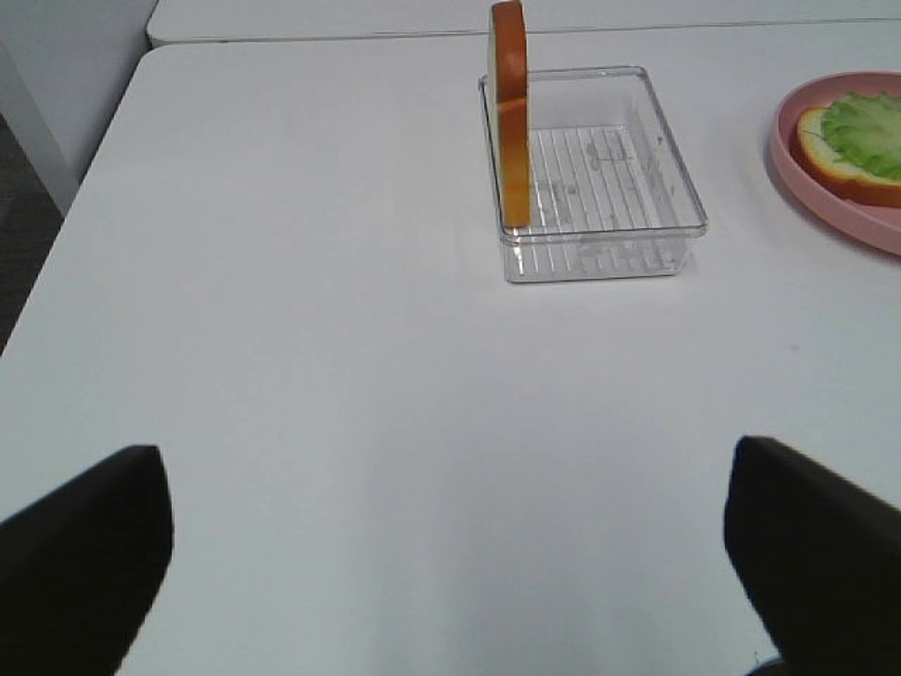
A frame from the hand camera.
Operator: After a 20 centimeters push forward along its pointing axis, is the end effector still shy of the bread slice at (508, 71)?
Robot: Yes.
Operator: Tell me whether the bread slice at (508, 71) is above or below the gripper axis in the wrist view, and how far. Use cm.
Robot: Looks like 5.6 centimeters up.
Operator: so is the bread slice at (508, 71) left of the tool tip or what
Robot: No.
